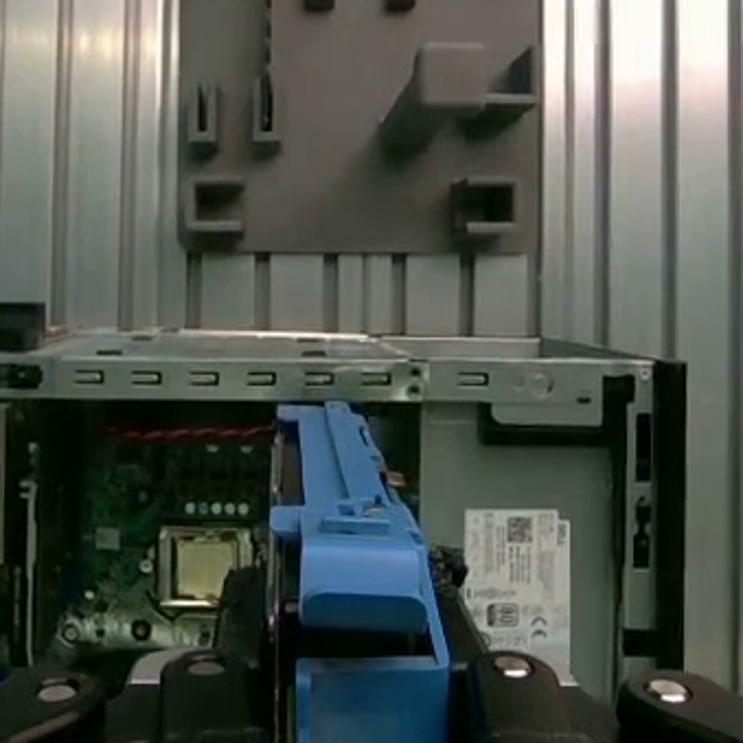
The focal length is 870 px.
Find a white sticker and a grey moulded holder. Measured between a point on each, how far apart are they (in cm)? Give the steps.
White sticker: at (516, 549), depth ≈ 34.7 cm
Grey moulded holder: at (360, 18), depth ≈ 49.8 cm
Offset in the image plane ≈ 26.0 cm
Depth offset = 49.8 - 34.7 = 15.1 cm
Total distance = √(offset in the image plane² + depth offset²) = √(26.0² + 15.1²) = 30.1 cm
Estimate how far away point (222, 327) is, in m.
0.500
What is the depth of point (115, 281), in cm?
50.0
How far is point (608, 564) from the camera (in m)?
0.346
